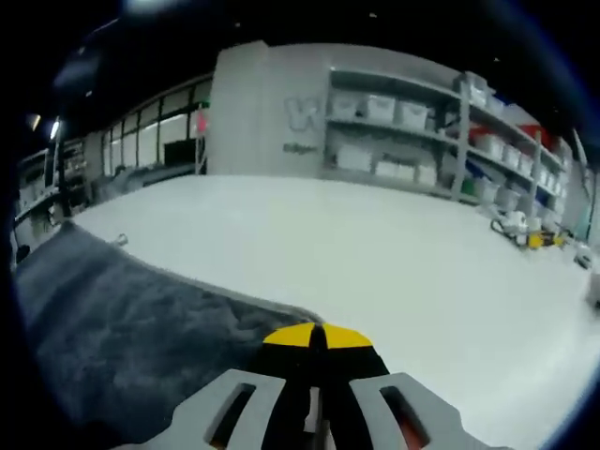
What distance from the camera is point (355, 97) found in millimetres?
1996

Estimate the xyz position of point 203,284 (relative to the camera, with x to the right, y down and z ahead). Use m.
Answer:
(-0.108, 0.051, 0.171)

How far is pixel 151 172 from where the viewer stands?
1683 millimetres

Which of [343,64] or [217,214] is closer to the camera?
[217,214]

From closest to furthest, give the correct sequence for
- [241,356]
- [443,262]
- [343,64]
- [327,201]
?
[241,356] → [443,262] → [327,201] → [343,64]

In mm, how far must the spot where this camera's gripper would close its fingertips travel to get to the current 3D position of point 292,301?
52

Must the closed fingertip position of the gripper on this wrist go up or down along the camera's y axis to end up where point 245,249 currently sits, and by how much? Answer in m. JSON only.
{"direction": "up", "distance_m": 0.034}

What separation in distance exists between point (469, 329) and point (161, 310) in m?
0.28

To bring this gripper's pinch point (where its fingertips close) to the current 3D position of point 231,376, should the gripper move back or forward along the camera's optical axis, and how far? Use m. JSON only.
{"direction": "back", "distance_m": 0.073}

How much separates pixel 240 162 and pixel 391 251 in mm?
2682

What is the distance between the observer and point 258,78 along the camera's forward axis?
2.01 metres

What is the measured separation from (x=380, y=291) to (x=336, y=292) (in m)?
0.05

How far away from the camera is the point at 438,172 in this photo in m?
2.13

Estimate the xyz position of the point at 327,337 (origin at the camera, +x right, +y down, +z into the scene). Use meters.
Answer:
(0.007, 0.053, 0.091)

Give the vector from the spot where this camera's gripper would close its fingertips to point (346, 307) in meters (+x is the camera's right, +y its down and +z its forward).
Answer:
(0.018, 0.011, 0.040)

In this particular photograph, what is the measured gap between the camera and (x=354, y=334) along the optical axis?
94 millimetres

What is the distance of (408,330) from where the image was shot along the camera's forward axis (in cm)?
14.1

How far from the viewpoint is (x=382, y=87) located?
175.3 cm

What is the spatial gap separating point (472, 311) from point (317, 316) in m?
0.17

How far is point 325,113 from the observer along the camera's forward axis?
166.3cm

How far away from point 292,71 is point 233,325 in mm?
2887

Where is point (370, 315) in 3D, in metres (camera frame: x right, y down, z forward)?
(0.050, 0.072, 0.159)

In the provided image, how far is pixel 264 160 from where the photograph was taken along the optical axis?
249.0 cm

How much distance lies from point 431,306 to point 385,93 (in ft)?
8.62

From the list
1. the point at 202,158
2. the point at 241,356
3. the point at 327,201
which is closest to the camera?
the point at 241,356

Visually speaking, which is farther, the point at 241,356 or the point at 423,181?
the point at 423,181
